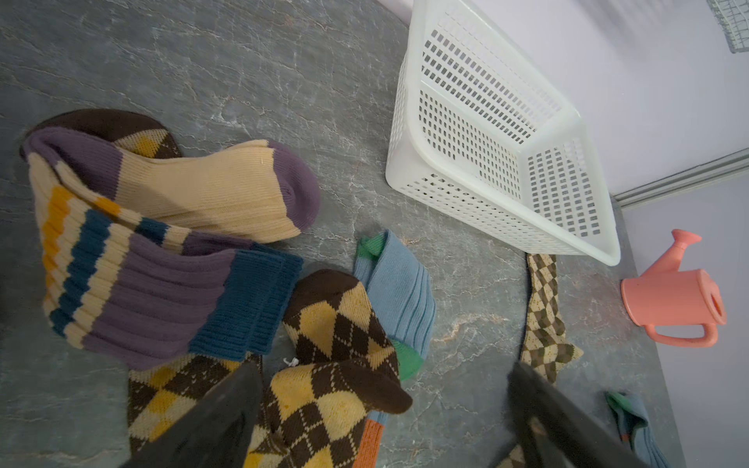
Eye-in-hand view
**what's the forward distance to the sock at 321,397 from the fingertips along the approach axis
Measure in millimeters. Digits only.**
51

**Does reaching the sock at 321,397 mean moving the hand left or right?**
left

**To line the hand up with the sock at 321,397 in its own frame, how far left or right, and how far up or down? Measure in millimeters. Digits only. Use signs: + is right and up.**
-39, -90

